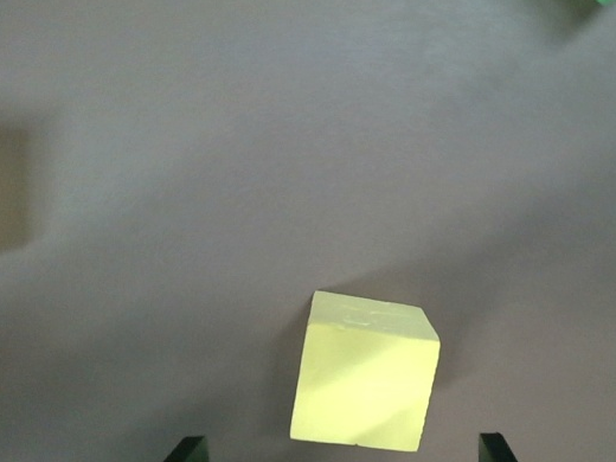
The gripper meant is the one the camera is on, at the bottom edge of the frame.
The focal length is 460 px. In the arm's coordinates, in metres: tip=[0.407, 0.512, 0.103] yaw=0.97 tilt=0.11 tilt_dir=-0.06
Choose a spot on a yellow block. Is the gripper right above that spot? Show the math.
Yellow block: at (370, 350)
Spot straight below the gripper: (344, 388)
Gap right in the image ≈ 0.012 m
Gap up in the image ≈ 0.018 m
Image right, in the arm's axes = (cos(yaw), sin(yaw)) = (cos(0.97), sin(0.97)) = (0.565, 0.825)
Image up, in the arm's axes = (-sin(yaw), cos(yaw)) = (-0.825, 0.565)
Move = gap right × image right + gap up × image up = 0.012 × (0.565, 0.825) + 0.018 × (-0.825, 0.565) = (-0.008, 0.020) m
Goal = tip + move = (0.407, 0.512) + (-0.008, 0.020) = (0.399, 0.532) m
Length of the move = √((-0.008)² + 0.020²) = 0.022 m
Lined up (within 0.02 m)? 0.022 ≥ 0.02, so no
